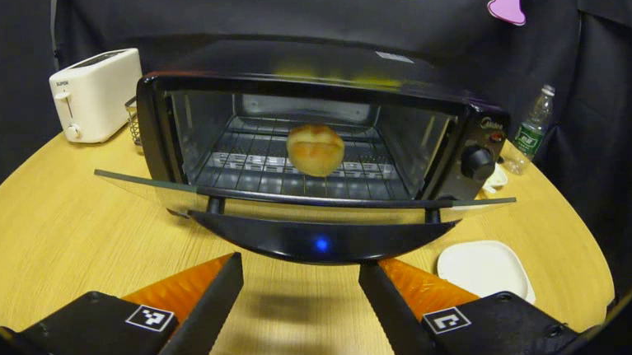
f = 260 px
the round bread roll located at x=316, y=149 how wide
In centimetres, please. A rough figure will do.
6 cm
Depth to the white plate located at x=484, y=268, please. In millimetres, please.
215 mm
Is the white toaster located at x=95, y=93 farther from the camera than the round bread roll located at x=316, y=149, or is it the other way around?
The white toaster
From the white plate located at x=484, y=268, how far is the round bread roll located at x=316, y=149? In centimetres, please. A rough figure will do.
25 cm
